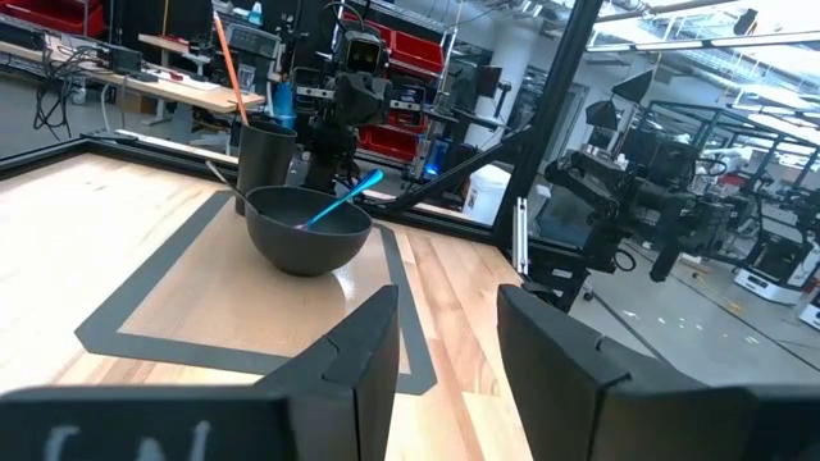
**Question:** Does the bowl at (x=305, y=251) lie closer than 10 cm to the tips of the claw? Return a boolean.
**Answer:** False

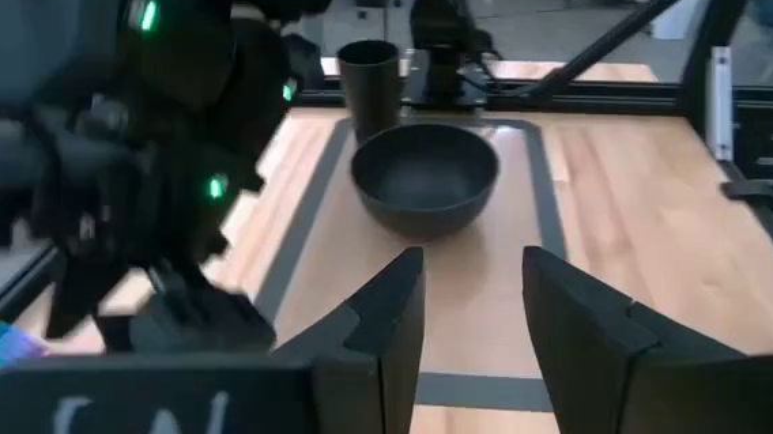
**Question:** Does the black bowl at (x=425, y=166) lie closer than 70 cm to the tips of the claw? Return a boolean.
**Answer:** True

